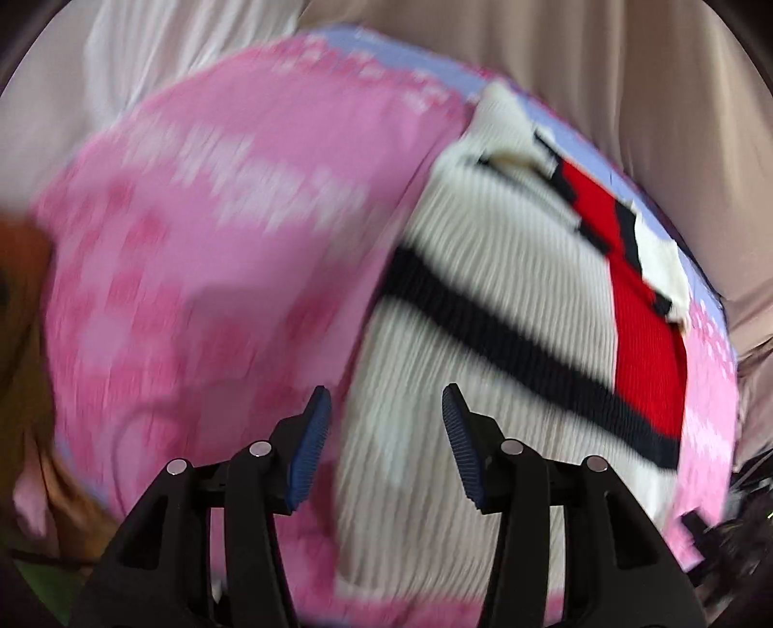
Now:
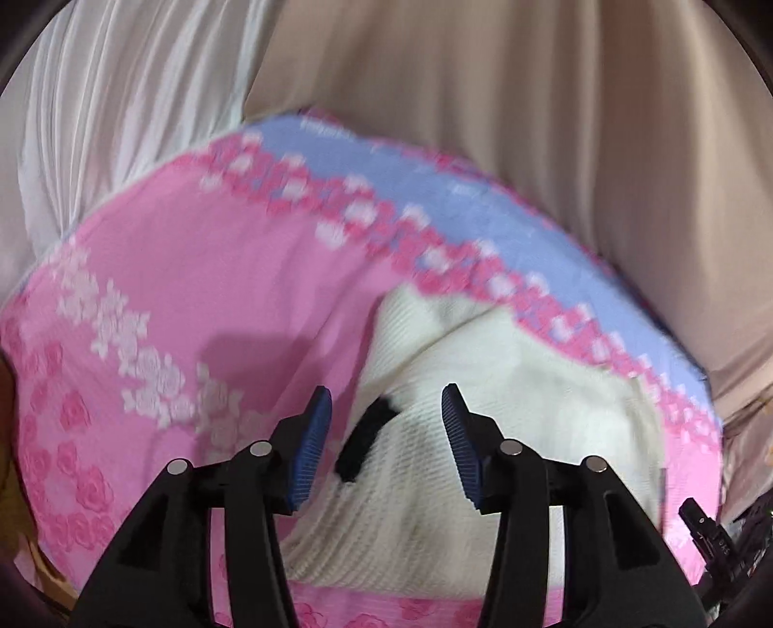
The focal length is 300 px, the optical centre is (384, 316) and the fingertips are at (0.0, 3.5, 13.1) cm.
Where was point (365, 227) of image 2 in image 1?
[441, 102]
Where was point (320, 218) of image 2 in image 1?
[403, 91]
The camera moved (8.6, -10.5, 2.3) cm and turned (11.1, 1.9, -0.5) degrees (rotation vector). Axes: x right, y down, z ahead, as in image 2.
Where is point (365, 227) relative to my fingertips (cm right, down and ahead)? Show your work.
Match in image 1: (441, 102)
Lens distortion: too large to triangulate
Depth ≈ 33.4 cm
Right of the camera ≈ -2.1 cm
Down from the camera ≈ -10.3 cm
Offset = (right, down, depth) − fingertips = (-2.1, -10.3, 33.4) − (0.0, 3.5, 13.1) = (-2.1, -13.8, 20.3) cm
Would closing now pinch that exact spot? no
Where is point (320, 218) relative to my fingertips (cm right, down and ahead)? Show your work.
Match in image 1: (403, 91)
Lens distortion: too large to triangulate
Depth ≈ 32.3 cm
Right of the camera ≈ -7.2 cm
Down from the camera ≈ -11.2 cm
Offset = (right, down, depth) − fingertips = (-7.2, -11.2, 32.3) − (0.0, 3.5, 13.1) = (-7.2, -14.7, 19.2) cm
Would closing now pinch that exact spot? no
